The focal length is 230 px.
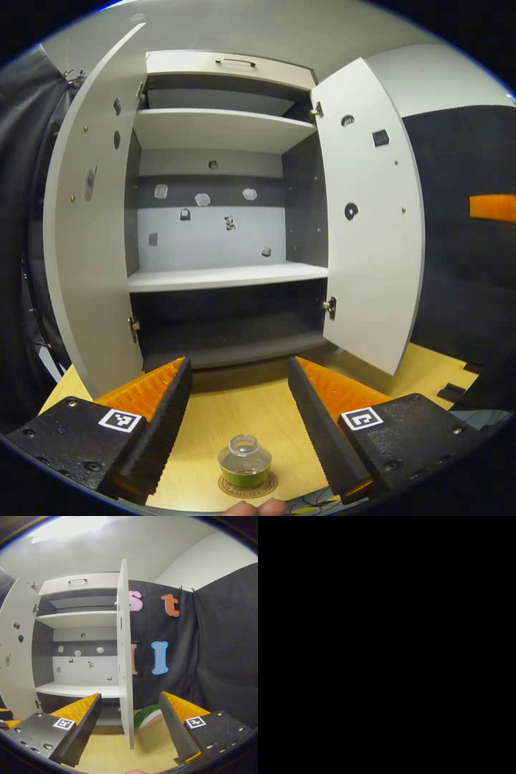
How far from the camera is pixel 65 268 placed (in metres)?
0.156

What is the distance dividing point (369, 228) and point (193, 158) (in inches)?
22.25

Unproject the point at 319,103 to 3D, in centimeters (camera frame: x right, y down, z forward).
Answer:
(18.0, -47.6, 47.4)

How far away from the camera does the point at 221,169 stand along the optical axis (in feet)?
2.246

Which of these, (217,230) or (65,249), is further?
(217,230)

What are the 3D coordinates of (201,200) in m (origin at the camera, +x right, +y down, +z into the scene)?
(-0.173, -0.203, 0.670)

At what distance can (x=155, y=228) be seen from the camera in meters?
0.625

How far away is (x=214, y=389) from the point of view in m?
0.491

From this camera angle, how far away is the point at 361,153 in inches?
15.42

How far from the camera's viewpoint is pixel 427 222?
2.798 feet

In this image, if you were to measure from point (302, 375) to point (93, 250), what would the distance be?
0.893 ft

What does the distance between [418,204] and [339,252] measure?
0.234 meters

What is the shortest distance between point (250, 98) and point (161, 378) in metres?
0.814

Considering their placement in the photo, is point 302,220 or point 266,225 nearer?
point 302,220

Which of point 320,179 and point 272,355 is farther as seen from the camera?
point 320,179

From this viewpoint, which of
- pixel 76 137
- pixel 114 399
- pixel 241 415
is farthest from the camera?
pixel 241 415

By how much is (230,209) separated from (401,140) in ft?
1.788

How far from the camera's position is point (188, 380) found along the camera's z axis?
126 millimetres

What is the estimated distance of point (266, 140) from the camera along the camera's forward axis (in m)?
0.630

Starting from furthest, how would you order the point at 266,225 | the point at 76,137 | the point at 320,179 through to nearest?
the point at 266,225 → the point at 320,179 → the point at 76,137

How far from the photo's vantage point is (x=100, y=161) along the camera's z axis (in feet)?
0.743

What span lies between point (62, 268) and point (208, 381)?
525 millimetres

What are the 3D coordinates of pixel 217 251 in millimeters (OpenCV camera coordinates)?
(-126, -22, 708)
